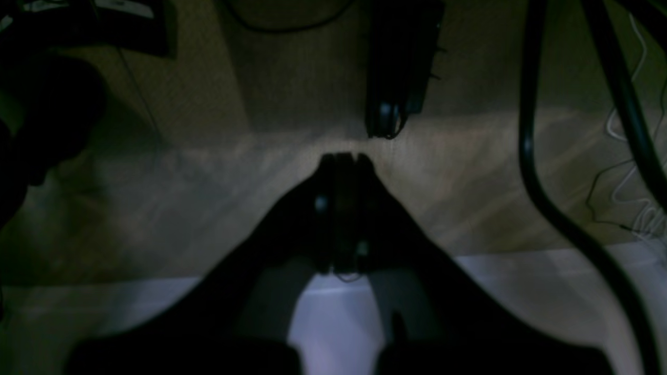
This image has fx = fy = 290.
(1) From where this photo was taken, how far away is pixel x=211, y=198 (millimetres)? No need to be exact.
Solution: 873 millimeters
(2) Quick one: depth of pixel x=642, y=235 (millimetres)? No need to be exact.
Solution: 1012 millimeters
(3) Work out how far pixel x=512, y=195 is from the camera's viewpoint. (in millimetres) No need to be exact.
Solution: 902 millimeters
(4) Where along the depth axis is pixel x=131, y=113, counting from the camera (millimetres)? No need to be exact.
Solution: 669 millimeters
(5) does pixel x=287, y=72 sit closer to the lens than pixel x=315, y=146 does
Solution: yep
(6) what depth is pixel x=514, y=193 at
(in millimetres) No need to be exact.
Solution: 894 millimeters
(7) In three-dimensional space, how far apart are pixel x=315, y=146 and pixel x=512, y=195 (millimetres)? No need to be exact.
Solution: 654 millimeters
